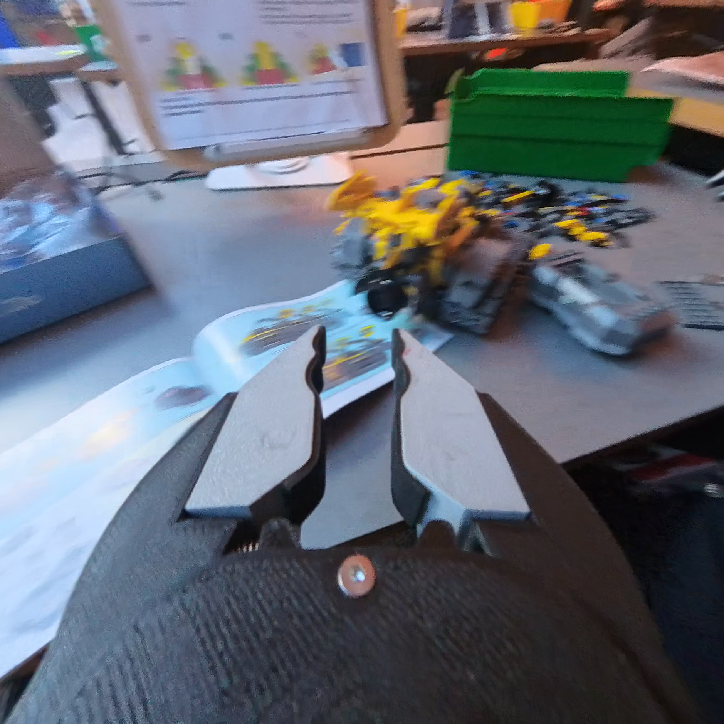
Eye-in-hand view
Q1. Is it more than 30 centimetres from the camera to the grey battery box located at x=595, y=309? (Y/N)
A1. N

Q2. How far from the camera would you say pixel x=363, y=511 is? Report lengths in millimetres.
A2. 177

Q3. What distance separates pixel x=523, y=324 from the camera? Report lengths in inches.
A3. 10.8

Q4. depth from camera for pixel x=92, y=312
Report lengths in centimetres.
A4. 29.3

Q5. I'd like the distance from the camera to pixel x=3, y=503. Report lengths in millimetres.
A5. 175

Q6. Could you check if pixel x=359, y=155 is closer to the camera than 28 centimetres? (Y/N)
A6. N

